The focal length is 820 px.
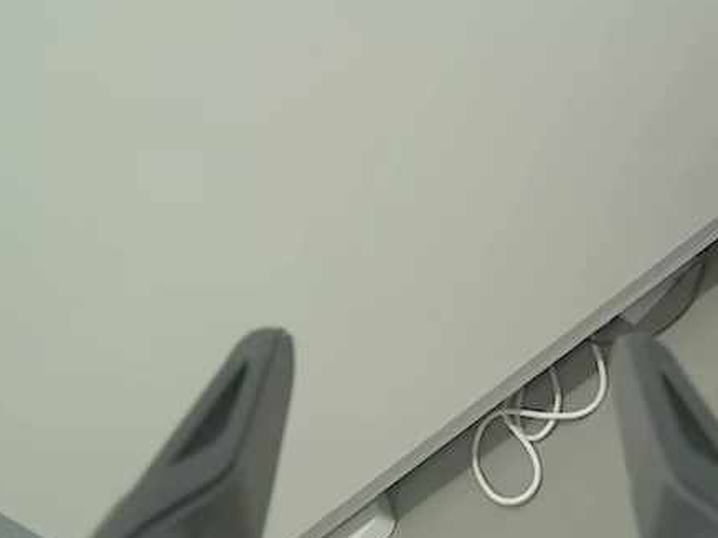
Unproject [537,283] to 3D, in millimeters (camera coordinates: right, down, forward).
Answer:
(178, 14, 795)

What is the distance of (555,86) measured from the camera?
0.702 meters

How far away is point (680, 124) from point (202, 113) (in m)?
0.427

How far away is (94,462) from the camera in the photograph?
2.996ft

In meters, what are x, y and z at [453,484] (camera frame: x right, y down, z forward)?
(0.110, 0.255, 0.936)

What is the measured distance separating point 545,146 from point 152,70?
1.130ft

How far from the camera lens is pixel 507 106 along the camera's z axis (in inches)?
28.03

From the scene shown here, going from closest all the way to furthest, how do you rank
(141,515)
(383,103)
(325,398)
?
(141,515), (383,103), (325,398)

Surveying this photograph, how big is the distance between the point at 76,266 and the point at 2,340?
0.397 ft

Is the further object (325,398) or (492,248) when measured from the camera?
(325,398)

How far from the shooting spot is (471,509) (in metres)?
0.883

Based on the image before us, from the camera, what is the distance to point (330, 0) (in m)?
0.675

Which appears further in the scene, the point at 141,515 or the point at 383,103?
the point at 383,103

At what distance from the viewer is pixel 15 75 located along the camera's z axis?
0.712 metres

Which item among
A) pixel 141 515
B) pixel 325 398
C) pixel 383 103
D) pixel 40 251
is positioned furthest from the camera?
pixel 325 398

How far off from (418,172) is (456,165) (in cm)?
3.5

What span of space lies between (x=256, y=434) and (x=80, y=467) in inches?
35.43

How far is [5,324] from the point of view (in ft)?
2.718

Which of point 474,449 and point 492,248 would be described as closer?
point 492,248

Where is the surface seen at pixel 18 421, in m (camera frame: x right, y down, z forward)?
(-0.356, 0.162, 0.887)

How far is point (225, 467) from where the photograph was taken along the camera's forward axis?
0.270 feet

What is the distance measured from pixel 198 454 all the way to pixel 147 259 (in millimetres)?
729

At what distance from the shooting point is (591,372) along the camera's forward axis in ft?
2.852
